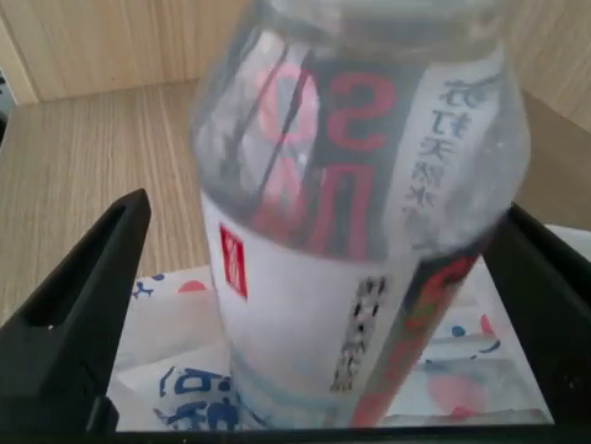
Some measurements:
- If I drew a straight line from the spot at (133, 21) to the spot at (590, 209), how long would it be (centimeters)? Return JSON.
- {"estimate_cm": 39.7}
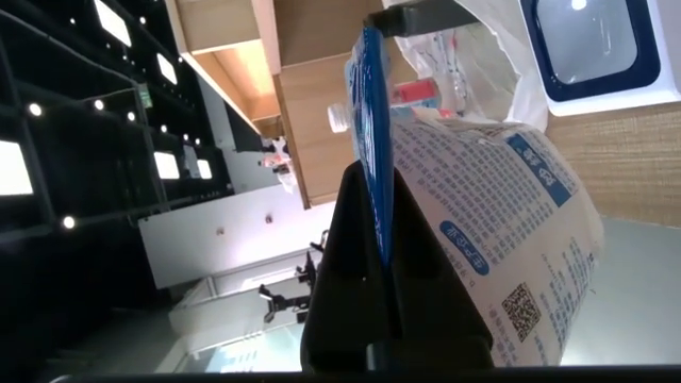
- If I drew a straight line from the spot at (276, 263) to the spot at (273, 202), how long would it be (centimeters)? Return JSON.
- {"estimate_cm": 87.7}
